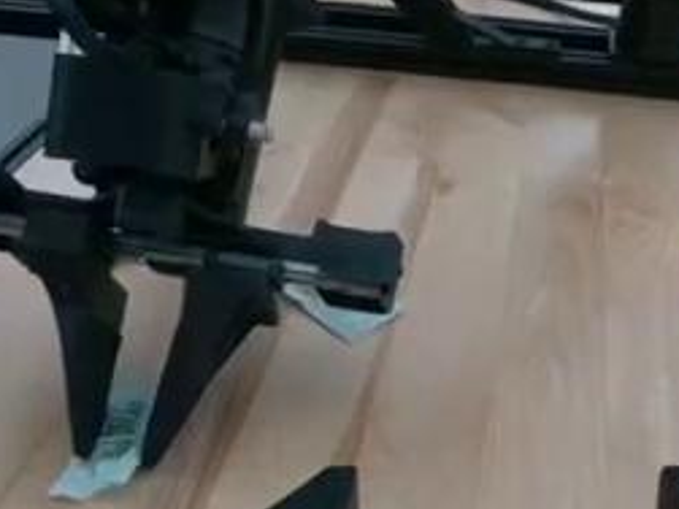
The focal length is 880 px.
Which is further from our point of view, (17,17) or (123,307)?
(17,17)

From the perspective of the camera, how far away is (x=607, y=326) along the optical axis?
38.5 cm

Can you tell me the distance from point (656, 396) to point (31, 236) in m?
0.248

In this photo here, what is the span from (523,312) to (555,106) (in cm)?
22.5

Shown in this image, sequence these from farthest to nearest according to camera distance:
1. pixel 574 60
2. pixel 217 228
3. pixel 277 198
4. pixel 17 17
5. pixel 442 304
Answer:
1. pixel 17 17
2. pixel 574 60
3. pixel 277 198
4. pixel 442 304
5. pixel 217 228

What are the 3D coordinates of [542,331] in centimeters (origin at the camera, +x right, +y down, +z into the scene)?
(9.1, 3.4, 38.3)

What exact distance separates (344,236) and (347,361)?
63 millimetres

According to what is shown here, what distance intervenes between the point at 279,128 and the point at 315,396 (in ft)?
0.789

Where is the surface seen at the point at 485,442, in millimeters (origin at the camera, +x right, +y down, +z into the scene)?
(56, 72, 328)

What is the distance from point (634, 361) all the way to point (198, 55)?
213 mm

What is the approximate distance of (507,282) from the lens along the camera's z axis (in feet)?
1.360

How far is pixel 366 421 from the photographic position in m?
0.340

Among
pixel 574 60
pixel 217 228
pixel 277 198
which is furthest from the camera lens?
pixel 574 60

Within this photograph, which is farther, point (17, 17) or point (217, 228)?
point (17, 17)

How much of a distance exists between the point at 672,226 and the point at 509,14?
299 mm

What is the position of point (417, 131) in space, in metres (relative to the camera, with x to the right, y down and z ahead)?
(0.050, -0.074, 0.546)

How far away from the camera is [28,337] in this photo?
38.7 centimetres

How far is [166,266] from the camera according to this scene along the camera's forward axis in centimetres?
33.1

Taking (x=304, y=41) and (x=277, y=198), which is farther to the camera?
(x=304, y=41)

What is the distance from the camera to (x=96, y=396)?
33.1cm

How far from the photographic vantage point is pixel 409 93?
1.939 feet

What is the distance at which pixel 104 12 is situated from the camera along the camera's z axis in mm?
309

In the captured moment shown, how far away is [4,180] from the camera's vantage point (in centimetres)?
35.6
